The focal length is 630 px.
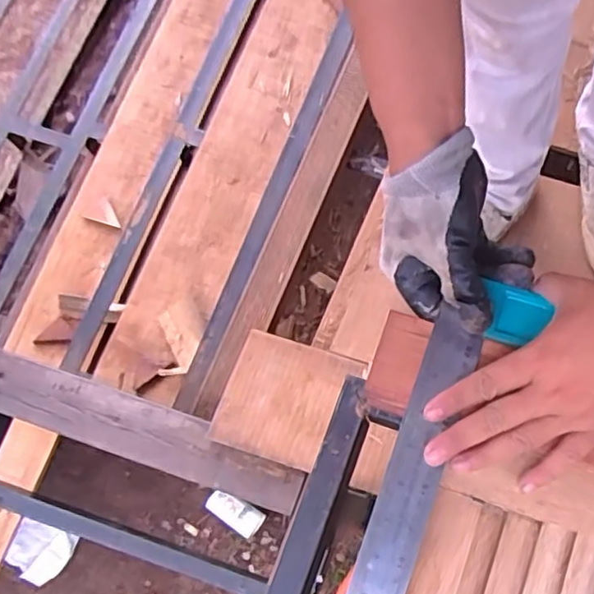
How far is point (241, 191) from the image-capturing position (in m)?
1.37

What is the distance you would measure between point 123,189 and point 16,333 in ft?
1.30

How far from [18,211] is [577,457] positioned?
1.78 m

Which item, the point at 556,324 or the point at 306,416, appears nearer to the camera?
the point at 556,324

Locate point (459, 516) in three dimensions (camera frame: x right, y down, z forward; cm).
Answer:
(11.2, 15.1, 40.5)

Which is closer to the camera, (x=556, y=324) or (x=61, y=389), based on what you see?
(x=556, y=324)

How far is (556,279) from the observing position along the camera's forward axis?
0.42 meters

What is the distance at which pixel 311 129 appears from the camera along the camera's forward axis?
126.0 cm

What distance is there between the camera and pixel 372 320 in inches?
38.69

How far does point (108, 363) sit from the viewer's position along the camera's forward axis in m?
1.28

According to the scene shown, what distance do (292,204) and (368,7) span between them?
792 millimetres

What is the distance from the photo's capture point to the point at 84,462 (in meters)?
1.61

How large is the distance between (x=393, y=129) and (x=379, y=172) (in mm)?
834

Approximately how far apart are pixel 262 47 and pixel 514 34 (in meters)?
0.91

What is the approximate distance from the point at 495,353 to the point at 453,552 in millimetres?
140

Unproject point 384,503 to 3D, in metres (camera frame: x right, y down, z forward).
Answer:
(0.060, 0.139, 0.407)

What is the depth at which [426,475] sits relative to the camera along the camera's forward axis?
1.335 feet

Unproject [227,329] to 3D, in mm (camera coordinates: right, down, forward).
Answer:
(-109, 66, 1138)

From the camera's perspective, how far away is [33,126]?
6.210 feet

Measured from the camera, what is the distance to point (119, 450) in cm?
97.1
